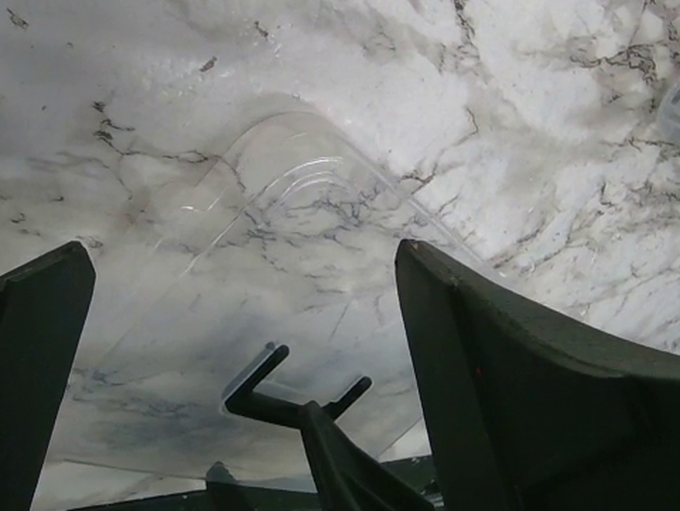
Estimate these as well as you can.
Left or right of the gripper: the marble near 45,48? left
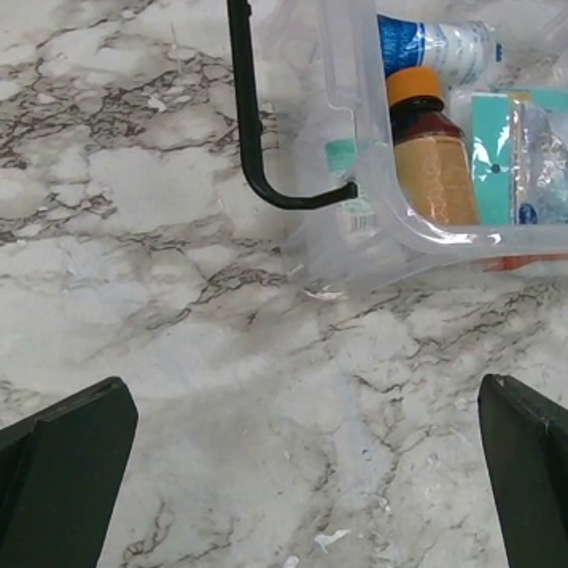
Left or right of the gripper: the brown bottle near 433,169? right
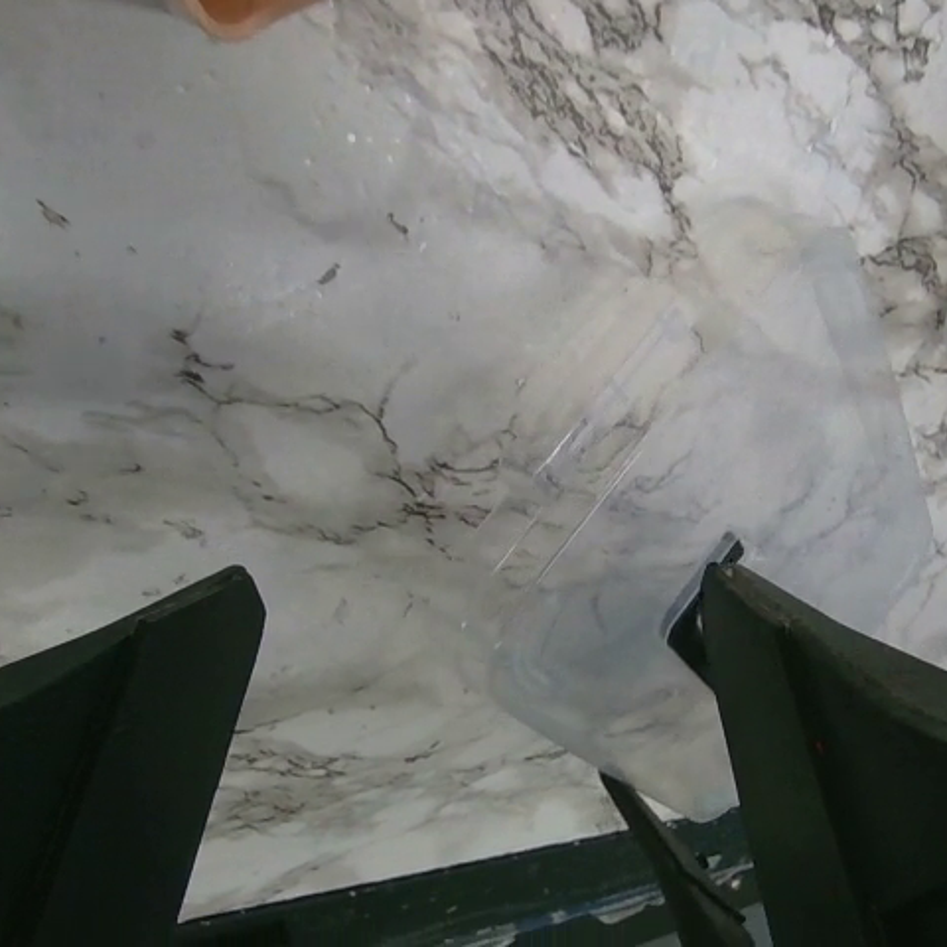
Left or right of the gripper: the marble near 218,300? left
